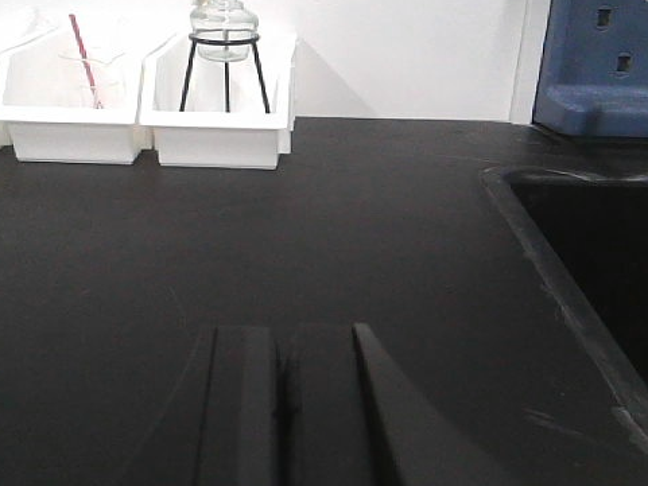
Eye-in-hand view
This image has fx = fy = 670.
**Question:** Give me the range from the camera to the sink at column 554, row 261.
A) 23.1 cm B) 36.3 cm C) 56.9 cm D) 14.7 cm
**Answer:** C

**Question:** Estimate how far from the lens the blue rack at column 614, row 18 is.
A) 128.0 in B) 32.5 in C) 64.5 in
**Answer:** B

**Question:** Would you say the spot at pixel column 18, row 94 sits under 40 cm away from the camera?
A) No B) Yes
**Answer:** A

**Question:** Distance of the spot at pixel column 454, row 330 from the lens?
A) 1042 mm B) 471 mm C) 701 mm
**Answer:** B

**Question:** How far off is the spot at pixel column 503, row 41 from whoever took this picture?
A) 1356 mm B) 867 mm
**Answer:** B

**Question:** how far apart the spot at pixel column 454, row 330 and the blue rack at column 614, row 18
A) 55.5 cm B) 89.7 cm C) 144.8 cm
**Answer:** A

